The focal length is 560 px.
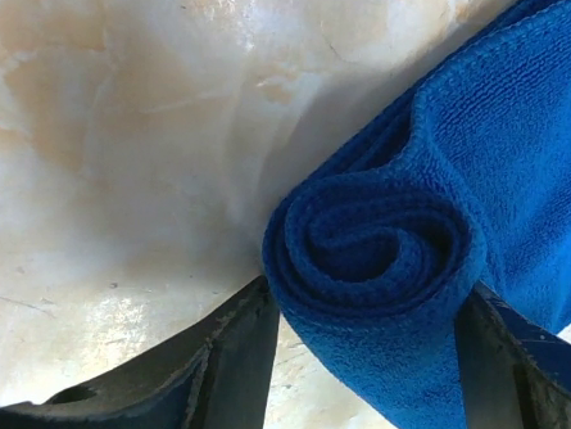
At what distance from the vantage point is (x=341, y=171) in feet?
0.442

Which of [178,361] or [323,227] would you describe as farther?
[323,227]

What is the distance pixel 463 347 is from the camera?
12.8cm

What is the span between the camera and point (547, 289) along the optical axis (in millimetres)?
194

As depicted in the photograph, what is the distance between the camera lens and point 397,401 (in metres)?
0.153

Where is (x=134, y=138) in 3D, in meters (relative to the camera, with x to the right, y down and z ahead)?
(-0.029, -0.015, 0.113)

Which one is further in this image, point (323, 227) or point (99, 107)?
point (323, 227)

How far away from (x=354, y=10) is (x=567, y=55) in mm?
62

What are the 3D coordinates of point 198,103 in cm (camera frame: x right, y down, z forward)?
(-1.7, -2.2, 11.4)

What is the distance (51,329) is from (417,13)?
10.8 cm

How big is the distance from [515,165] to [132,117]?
0.339 ft

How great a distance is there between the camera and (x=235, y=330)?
0.106 m

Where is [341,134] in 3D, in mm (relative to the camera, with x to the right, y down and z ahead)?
(14, -20, 135)

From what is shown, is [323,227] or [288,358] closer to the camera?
[323,227]

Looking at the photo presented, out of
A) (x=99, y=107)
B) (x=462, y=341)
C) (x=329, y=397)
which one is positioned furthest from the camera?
(x=329, y=397)

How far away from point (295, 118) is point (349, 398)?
4.87 inches

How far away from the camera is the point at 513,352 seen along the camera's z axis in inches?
3.48

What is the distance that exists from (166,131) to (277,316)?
0.198 ft

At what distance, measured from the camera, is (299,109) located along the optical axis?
0.126 metres

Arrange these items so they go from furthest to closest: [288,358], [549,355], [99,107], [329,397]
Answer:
1. [329,397]
2. [288,358]
3. [99,107]
4. [549,355]

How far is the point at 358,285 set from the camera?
12.5cm

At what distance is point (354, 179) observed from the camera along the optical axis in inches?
5.06
